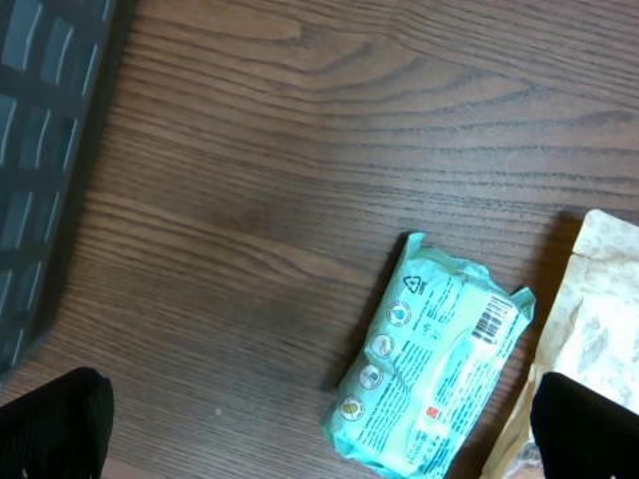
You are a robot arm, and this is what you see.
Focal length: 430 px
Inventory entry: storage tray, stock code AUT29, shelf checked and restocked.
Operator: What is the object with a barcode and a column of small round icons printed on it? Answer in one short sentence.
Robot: It is a soft plastic packet that looks like a pack of wipes.
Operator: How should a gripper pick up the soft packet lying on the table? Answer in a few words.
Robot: Gently, across its narrow sides
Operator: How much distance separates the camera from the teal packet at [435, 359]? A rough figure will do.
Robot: approximately 9 inches
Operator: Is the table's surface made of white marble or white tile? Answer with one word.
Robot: Neither
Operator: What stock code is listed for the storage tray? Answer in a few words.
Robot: Stock code AUT29
